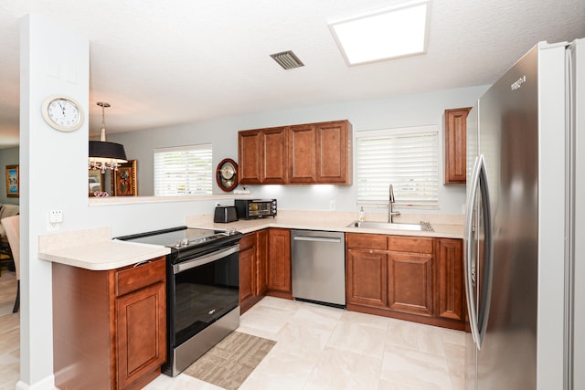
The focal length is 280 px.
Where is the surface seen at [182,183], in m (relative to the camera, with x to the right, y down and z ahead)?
(-1.99, -0.21, 5.05)

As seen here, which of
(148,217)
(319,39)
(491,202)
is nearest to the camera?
(491,202)

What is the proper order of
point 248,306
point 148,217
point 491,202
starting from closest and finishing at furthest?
point 491,202 → point 148,217 → point 248,306

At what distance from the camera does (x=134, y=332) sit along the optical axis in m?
1.77

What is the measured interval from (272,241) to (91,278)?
197cm

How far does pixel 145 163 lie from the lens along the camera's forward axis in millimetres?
5324

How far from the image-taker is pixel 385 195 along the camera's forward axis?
356 centimetres

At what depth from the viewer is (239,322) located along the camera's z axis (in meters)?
2.74

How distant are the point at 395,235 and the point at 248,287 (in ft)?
5.45

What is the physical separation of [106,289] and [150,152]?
13.8ft

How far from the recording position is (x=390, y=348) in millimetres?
2400

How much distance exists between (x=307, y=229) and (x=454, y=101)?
2249 millimetres

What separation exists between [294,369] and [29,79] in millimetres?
2706

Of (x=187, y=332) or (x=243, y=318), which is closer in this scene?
(x=187, y=332)

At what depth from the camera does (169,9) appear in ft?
5.78

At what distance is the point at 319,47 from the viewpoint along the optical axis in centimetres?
225

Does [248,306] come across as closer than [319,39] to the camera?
No

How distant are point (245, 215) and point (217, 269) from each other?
1.33 m

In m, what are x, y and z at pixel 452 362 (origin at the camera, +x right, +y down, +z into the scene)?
(1.27, 1.32, 2.21)

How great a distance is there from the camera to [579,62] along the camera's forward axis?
818 millimetres

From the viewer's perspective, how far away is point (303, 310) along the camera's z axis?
3104 millimetres

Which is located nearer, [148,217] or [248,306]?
[148,217]

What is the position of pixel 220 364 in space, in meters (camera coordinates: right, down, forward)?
(-0.56, 1.33, 2.18)
